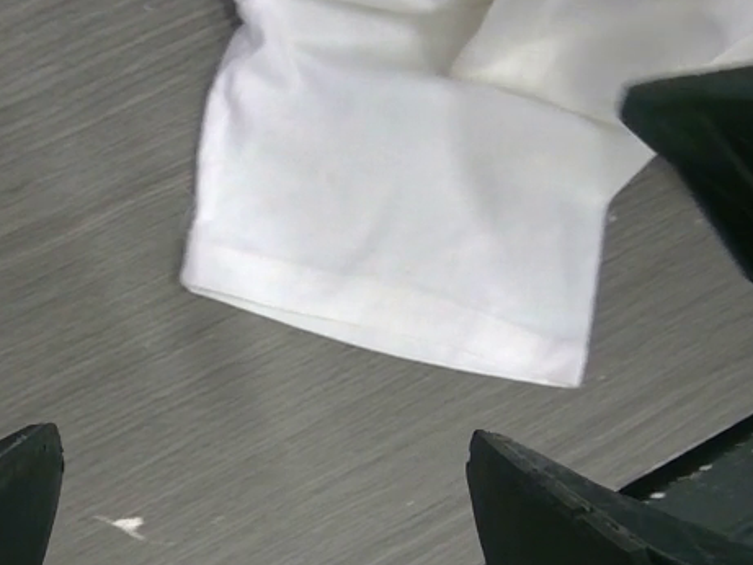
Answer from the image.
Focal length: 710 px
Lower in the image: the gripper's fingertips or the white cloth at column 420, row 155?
the gripper's fingertips

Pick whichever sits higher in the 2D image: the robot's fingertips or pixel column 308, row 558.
the robot's fingertips

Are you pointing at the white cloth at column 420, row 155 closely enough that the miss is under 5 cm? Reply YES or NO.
NO

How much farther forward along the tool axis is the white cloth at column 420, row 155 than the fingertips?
187 mm

